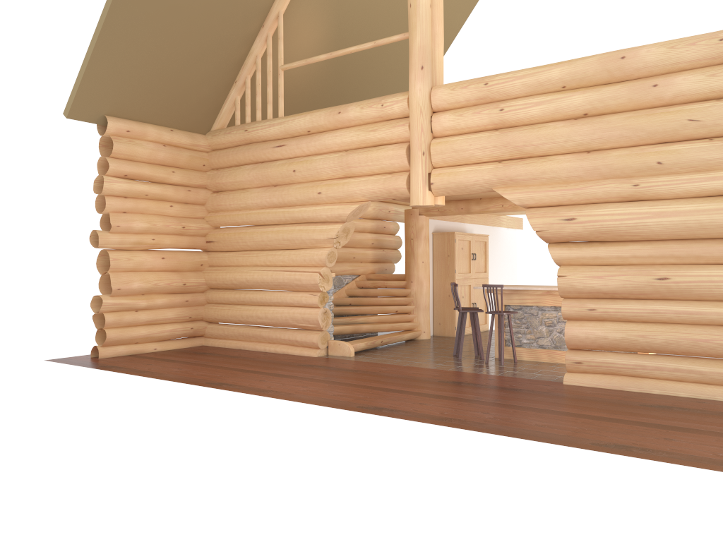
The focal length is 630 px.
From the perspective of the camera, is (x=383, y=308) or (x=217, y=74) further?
(x=383, y=308)

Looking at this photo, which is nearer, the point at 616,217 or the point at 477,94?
the point at 616,217

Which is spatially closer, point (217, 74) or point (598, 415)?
point (598, 415)

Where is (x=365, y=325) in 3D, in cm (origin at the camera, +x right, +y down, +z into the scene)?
(8, 110, 1259)

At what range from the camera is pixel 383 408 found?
23.6 feet

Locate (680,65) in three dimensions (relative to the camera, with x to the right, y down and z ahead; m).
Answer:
(4.02, -2.59, 7.89)

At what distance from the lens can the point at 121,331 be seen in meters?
11.5

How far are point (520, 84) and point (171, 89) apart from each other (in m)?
6.56

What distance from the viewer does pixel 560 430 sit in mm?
6170

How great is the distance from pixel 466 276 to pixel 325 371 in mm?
6017

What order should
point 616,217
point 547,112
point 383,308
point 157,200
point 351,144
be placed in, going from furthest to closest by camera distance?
point 383,308 → point 157,200 → point 351,144 → point 547,112 → point 616,217

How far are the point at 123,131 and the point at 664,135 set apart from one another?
898 centimetres

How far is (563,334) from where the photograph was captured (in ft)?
34.2

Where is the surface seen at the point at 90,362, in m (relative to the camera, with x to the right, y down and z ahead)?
(-4.69, 1.58, 10.81)

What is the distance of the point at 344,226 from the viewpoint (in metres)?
11.2

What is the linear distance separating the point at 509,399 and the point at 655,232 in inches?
112

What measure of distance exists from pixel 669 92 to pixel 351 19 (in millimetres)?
7714

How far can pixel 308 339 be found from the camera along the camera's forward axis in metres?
11.4

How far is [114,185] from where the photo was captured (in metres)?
11.3

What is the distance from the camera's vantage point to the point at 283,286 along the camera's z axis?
1179cm

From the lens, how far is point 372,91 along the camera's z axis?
15.7 m

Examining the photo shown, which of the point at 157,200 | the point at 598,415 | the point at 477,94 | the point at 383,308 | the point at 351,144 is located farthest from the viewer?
the point at 383,308

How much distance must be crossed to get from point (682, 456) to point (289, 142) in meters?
8.59
